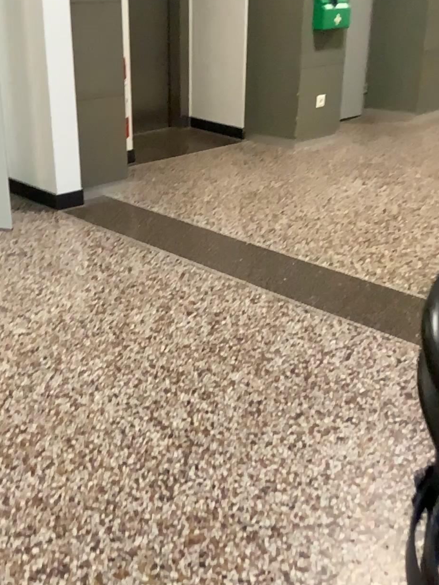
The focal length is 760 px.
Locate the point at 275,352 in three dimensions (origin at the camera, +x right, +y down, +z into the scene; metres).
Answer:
(0.20, 0.21, 2.73)

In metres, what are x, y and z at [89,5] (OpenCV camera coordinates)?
(-0.71, -1.58, 4.11)

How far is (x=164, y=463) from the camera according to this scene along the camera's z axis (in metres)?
2.12

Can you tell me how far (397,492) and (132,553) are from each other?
71 centimetres

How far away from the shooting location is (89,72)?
424cm

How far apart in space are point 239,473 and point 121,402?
0.52 m

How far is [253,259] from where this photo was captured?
3.60 m

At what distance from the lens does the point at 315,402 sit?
2426mm

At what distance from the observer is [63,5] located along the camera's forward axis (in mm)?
3968

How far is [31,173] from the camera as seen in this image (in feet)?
14.0

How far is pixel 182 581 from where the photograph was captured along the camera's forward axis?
171 centimetres

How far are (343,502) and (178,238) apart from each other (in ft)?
6.98

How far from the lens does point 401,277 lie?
3362mm

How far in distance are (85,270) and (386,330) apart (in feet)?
4.52

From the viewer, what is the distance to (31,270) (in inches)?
135

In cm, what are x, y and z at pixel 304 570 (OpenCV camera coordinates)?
(19, 63, 175)
